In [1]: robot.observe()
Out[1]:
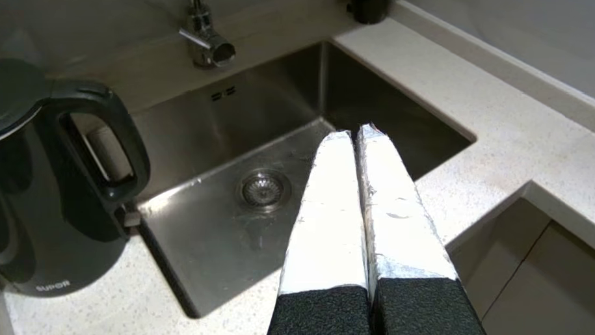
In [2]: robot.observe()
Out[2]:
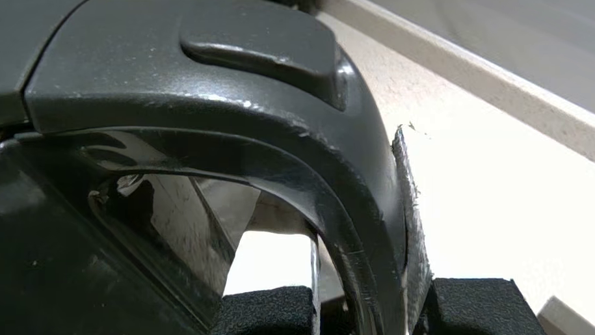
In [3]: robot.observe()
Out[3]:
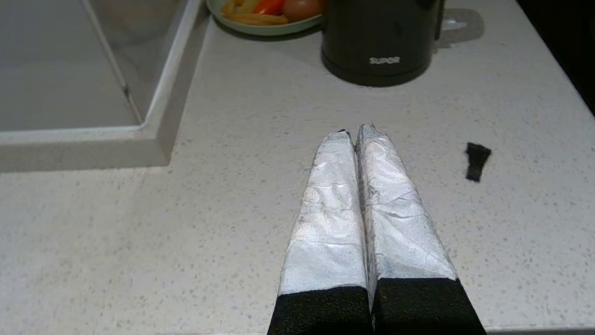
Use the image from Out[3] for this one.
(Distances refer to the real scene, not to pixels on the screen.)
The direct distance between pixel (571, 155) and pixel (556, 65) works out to 0.154 m.
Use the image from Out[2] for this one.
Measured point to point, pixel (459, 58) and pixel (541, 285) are 0.284 m apart.
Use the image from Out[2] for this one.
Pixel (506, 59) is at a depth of 0.486 m.
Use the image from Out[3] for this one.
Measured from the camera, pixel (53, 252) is 0.386 m away.
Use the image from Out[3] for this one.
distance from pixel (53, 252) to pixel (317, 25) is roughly 0.435 m
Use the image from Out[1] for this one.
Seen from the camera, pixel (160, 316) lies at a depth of 0.479 m.
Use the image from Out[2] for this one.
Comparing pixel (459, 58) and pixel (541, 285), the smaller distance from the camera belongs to pixel (541, 285).
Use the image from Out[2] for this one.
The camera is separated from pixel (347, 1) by 0.615 m.
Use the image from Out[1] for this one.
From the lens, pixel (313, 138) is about 0.987 m away.
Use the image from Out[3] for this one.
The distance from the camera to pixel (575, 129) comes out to 0.442 m.
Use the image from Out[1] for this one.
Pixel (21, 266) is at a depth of 0.450 m.
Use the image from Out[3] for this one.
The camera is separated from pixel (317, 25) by 0.612 m.
